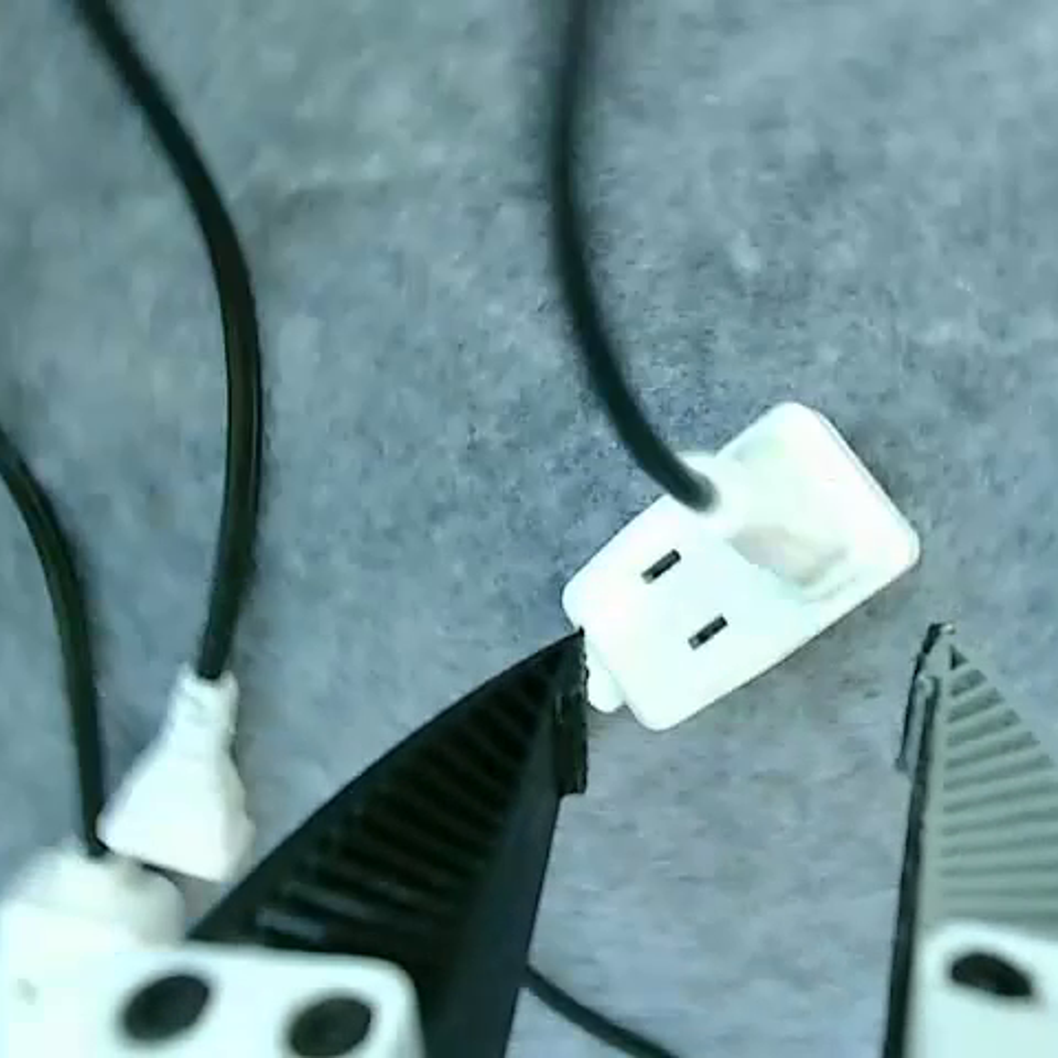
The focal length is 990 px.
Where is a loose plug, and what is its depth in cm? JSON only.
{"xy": [175, 792], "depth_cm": 17.4}
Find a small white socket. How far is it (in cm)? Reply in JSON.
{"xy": [743, 571], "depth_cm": 15.6}
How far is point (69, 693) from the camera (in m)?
0.178
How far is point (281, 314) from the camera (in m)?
0.151
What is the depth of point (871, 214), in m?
0.142
